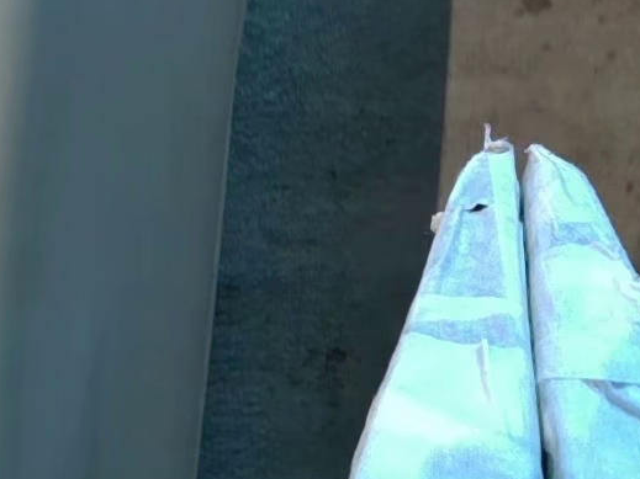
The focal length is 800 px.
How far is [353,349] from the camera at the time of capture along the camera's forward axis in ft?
2.105

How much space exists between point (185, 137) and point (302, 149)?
28.1 centimetres

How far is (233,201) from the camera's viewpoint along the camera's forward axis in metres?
0.664

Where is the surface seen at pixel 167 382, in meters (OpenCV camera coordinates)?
(-0.067, 0.065, 0.378)

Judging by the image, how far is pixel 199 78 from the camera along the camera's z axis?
396 mm

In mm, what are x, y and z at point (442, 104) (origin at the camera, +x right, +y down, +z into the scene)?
(100, -109, 640)

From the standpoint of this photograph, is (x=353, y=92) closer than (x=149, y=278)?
No

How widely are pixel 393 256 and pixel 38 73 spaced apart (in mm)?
420

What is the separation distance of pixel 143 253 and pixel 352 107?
0.349 m

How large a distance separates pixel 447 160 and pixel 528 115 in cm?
7.6

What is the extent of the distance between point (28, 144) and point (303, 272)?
1.351 feet

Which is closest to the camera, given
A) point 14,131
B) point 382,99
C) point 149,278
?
point 14,131

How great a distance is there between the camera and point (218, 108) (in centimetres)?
45.0

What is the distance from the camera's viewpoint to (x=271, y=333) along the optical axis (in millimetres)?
653

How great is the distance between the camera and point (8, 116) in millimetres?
243

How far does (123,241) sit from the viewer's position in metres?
0.315

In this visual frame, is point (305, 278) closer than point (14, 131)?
No

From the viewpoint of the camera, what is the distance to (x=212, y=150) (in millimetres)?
446

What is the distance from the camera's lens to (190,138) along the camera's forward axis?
0.390m

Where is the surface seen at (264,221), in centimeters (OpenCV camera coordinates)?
(-4.2, -1.4, 65.9)

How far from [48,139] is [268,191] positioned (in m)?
0.404

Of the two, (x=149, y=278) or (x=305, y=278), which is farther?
(x=305, y=278)

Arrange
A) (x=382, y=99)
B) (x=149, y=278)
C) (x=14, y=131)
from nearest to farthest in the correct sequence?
(x=14, y=131)
(x=149, y=278)
(x=382, y=99)
